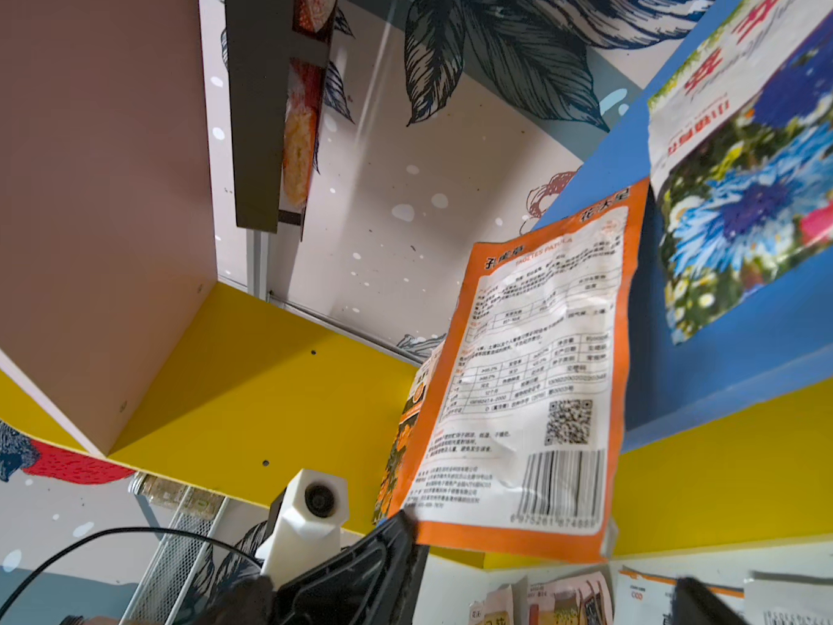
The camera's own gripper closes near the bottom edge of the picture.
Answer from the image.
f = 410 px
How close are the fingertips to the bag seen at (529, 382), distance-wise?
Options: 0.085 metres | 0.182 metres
0.085 metres
